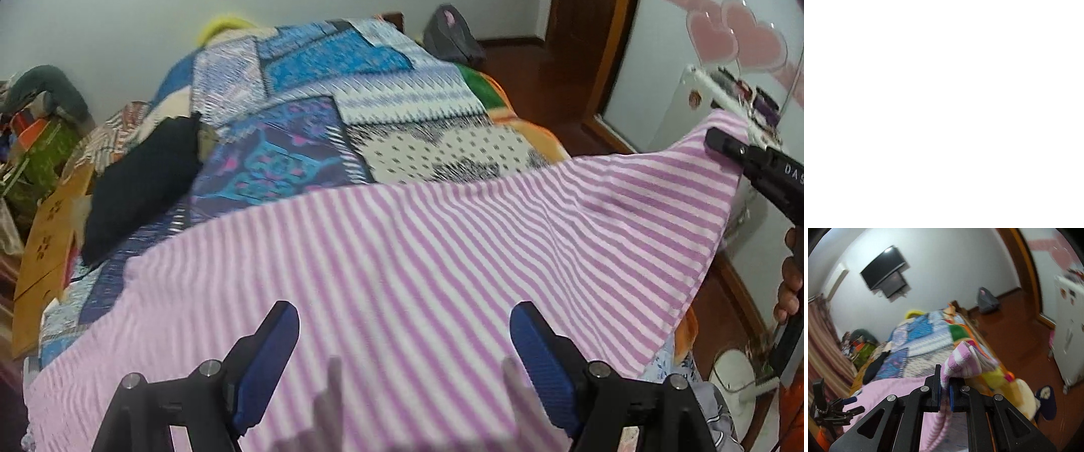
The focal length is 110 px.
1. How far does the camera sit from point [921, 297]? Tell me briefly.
Approximately 1.6 meters.
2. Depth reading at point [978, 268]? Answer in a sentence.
It's roughly 1.4 meters from the lens.
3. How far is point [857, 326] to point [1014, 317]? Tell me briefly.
~2.7 meters
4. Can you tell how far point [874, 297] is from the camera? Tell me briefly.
Maybe 1.4 meters.
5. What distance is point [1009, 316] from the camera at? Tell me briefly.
1.2 meters, roughly.
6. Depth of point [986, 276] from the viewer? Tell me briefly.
1.5 meters, roughly.
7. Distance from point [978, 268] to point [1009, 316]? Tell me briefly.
Roughly 0.9 meters in a straight line.
